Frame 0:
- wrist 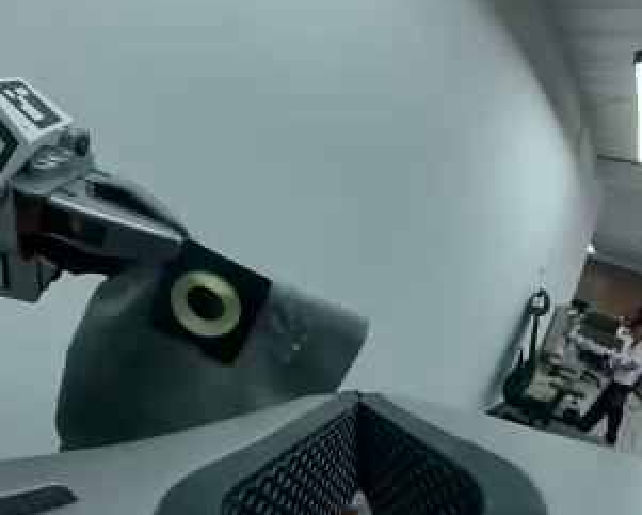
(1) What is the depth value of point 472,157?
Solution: Depth: 3.6 ft.
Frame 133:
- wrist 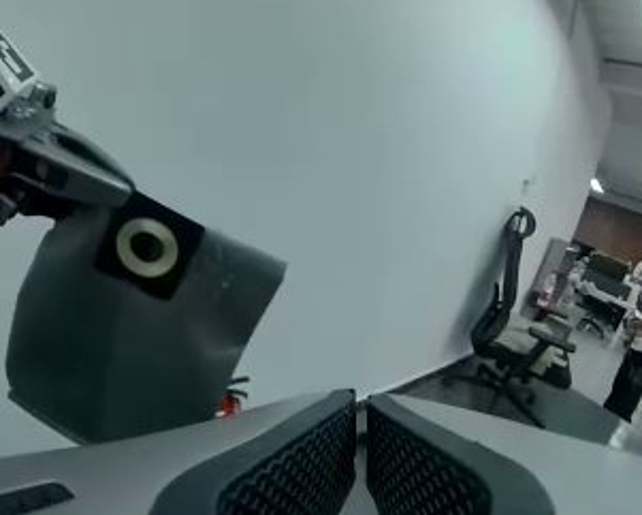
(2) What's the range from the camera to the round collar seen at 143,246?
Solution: It's 0.9 ft away.
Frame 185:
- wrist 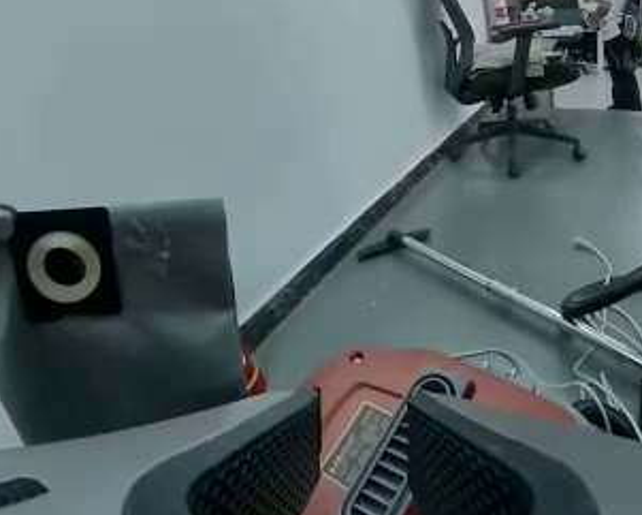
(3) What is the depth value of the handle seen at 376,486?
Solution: It's roughly 0.5 ft from the lens.
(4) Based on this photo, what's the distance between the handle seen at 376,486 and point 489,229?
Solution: ~3.4 ft
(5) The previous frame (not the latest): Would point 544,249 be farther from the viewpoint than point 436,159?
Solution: Yes.
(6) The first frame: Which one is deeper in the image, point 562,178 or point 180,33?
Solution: That's point 562,178.
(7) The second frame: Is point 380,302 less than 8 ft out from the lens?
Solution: Yes.
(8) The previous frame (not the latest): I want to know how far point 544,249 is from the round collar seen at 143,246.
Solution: Roughly 8.9 ft in a straight line.
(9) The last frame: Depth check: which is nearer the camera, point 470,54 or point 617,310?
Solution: Point 617,310 is closest.
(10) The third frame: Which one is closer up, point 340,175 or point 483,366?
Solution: Point 483,366 is closest.
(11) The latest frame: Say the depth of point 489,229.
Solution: Depth: 3.3 ft.
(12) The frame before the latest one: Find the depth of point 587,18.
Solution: I'd estimate 4.3 ft.
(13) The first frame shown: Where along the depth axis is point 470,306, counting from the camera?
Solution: Looks like 4.7 ft.
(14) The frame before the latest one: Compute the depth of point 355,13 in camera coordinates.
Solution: Close to 2.2 ft.
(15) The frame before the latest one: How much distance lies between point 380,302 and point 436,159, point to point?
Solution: My estimate is 1.9 ft.
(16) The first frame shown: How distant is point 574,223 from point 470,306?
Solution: That's roughly 5.9 ft.
